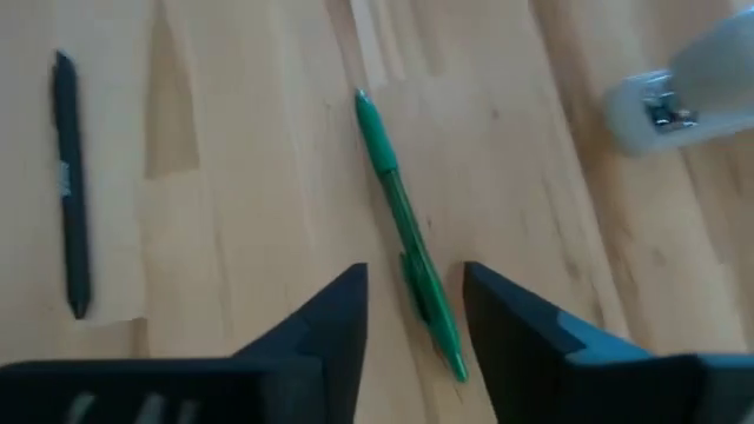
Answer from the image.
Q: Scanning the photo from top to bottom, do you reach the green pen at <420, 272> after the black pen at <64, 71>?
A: Yes
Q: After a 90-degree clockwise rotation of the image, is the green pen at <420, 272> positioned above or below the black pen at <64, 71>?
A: Below
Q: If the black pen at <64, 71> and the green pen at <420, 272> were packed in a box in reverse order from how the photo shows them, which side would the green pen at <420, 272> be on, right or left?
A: Left
